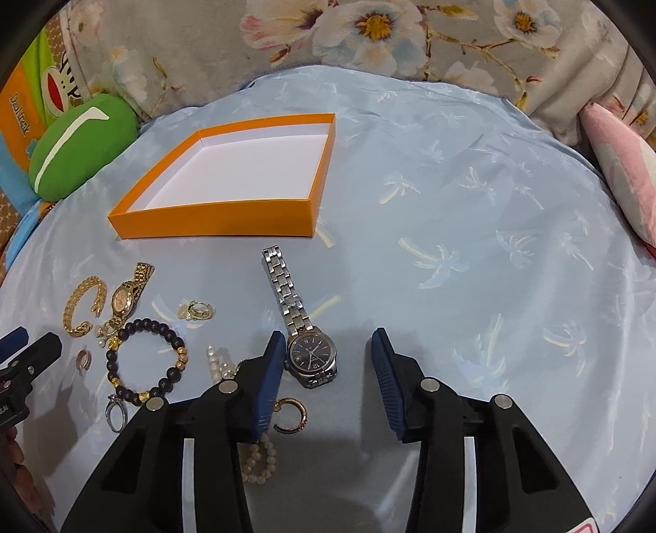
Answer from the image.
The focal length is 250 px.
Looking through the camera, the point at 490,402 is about 7 centimetres away.
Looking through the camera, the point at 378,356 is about 11 centimetres away.
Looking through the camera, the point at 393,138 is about 28 centimetres away.
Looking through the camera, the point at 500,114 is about 35 centimetres away.
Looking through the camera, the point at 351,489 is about 8 centimetres away.
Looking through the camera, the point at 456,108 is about 31 centimetres away.
